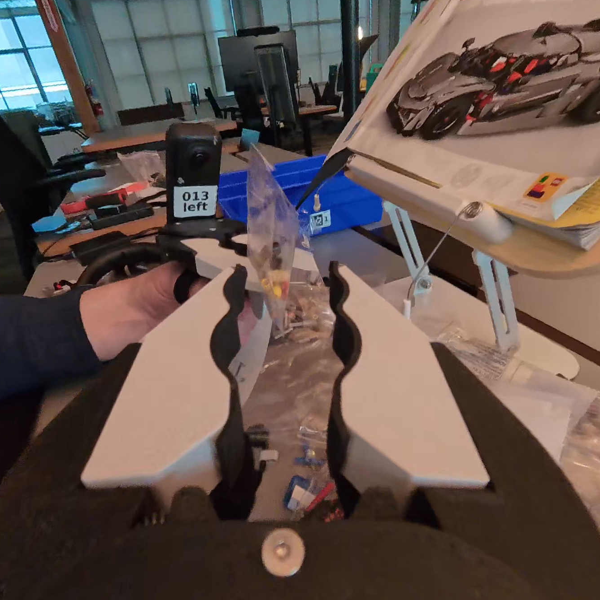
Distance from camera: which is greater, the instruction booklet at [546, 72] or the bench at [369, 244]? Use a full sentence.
When the instruction booklet at [546, 72] and the bench at [369, 244] are compared by camera distance, the farther is the bench.
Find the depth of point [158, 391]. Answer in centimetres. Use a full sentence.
Measured from the camera, point [158, 391] is 7.7 cm away.
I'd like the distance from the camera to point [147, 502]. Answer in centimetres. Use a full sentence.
Relative to the camera, point [147, 502] sits at a depth of 5.9 cm.
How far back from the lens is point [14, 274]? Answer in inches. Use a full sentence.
From the viewpoint of this photo, point [14, 274] is 102.6 in away.
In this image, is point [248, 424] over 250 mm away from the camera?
yes
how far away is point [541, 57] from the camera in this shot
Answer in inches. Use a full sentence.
The distance from the camera to point [541, 57] is 9.6 in.
